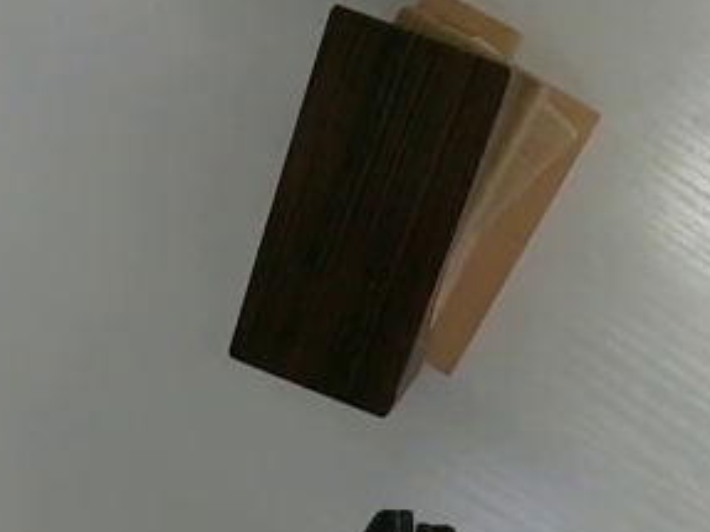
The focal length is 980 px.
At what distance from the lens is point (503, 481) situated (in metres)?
0.264

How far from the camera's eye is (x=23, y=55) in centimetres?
28.1

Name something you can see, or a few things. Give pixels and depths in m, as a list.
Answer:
- dark brown block [369, 209]: 0.158 m

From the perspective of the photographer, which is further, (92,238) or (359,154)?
(92,238)

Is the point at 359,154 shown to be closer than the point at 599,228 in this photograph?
Yes

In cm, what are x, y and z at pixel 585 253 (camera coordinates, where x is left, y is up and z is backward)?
(-5.9, 0.3, -25.1)

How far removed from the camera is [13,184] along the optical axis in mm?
287

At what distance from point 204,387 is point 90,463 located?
0.046 metres

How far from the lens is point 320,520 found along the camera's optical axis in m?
0.280

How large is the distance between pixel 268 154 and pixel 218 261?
0.033m

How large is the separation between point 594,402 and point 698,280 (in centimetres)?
4.2

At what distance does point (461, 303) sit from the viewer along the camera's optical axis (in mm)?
247

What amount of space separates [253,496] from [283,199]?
146 millimetres

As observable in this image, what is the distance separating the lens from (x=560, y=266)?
253mm

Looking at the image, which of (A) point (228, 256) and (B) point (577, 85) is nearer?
(B) point (577, 85)

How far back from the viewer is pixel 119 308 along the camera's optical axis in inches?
11.23

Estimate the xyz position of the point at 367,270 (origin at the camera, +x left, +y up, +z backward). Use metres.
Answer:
(-0.002, -0.001, -0.159)

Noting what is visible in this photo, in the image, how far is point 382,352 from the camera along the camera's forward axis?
160 mm
